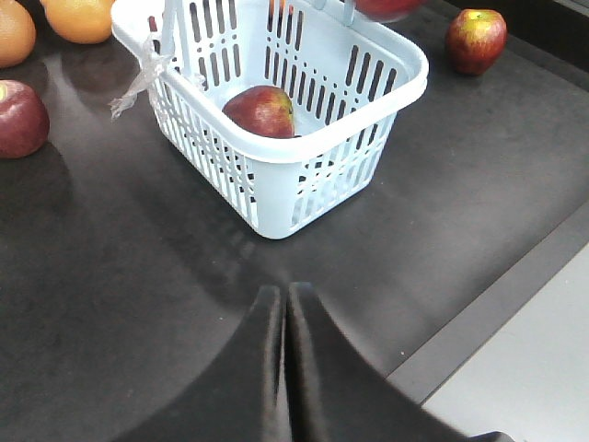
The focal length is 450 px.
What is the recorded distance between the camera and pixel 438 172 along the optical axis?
0.515 m

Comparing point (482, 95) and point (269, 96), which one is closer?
point (269, 96)

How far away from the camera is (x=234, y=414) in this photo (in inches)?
2.49

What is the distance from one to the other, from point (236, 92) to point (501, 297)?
0.381 metres

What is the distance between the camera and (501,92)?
61.5cm

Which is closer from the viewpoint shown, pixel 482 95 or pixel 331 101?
pixel 331 101

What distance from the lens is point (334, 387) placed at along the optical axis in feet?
0.234

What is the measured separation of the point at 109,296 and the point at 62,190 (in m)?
0.146

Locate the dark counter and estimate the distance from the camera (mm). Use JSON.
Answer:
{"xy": [138, 277], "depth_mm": 413}

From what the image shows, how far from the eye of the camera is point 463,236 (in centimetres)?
45.8

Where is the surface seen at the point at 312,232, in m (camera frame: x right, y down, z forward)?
(0.028, 0.029, 0.454)

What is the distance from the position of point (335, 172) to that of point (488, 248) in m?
0.174

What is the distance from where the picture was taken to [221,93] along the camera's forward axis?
1.876ft

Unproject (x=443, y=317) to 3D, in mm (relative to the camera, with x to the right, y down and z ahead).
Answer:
(139, 99, 400)

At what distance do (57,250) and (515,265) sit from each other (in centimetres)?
42.9

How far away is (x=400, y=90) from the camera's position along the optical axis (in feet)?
1.230

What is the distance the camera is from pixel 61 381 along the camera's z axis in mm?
350

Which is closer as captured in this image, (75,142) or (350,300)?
(350,300)
